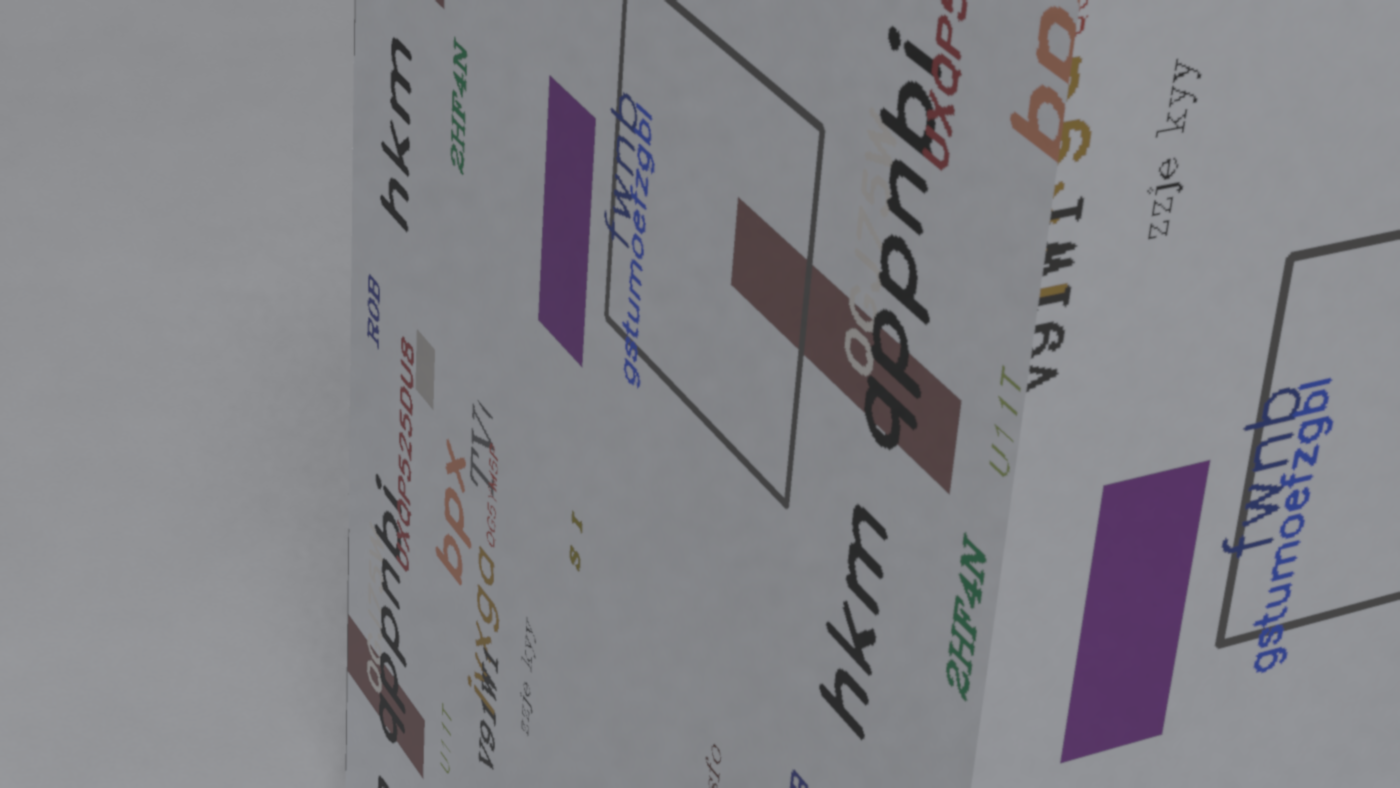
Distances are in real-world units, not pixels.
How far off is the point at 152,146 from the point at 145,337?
0.269 ft

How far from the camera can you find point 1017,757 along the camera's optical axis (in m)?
0.302

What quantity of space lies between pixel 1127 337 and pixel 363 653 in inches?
7.79

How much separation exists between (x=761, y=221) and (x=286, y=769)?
20.2 centimetres

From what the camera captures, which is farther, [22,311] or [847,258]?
[22,311]

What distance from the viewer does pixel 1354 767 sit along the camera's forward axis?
32.8 cm

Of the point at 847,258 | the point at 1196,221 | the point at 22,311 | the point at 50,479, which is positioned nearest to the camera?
the point at 1196,221

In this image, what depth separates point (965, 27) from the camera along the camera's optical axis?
0.276 metres

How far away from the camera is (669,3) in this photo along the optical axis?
32.7 centimetres

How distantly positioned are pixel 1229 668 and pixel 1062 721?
2.0 centimetres

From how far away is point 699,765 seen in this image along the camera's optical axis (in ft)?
1.169

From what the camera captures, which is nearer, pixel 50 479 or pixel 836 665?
pixel 836 665

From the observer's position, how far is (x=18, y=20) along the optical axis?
723 mm

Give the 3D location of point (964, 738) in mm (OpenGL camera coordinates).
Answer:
(25, -33, -300)

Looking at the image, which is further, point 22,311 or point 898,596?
point 22,311

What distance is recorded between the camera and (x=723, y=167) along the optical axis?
1.059ft

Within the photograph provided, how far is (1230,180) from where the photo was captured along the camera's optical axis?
27.8 cm

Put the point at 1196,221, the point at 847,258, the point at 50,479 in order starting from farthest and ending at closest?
the point at 50,479 → the point at 847,258 → the point at 1196,221

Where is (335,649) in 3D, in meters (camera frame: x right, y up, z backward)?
(-0.060, -0.042, -0.520)

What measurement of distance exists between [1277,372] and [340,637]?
260 mm

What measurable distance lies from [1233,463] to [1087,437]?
0.062 feet

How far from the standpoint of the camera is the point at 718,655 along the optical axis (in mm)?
346

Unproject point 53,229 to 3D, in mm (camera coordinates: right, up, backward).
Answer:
(-131, 33, -638)
